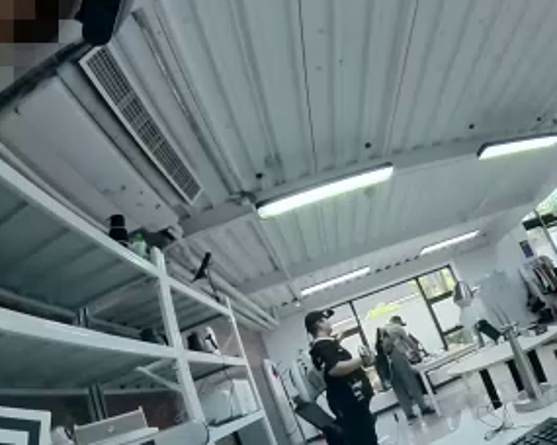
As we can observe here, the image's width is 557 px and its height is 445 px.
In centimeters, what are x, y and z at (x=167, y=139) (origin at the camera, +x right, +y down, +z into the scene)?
(-66.9, -50.2, 187.9)

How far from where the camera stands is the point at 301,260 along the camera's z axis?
14.285 ft

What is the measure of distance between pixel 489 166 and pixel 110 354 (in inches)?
163.46

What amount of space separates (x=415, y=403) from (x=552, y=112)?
417.8cm

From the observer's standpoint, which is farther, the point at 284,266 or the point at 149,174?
the point at 284,266

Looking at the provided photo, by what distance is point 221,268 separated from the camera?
3.886 metres

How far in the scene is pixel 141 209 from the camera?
6.946 feet

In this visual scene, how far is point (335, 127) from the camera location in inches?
95.68

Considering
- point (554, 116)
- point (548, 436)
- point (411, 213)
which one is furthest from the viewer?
point (411, 213)

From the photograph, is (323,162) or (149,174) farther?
(323,162)

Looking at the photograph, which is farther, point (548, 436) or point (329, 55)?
point (329, 55)

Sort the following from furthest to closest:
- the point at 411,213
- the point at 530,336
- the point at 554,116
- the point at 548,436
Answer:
the point at 411,213
the point at 554,116
the point at 530,336
the point at 548,436

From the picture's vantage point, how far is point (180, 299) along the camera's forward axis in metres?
1.831

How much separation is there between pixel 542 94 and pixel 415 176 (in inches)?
65.07

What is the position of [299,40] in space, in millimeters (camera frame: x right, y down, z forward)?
(70, -1101, 1776)

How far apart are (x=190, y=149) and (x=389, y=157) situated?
69.83 inches

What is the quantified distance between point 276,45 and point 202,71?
0.445m

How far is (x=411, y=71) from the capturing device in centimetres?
204.8

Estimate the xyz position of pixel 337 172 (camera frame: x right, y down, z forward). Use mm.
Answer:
(529, -480, 2827)

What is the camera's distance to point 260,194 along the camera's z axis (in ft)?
9.424

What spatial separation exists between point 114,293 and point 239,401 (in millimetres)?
965

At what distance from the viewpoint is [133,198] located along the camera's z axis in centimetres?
201.1

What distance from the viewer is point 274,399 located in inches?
102.40
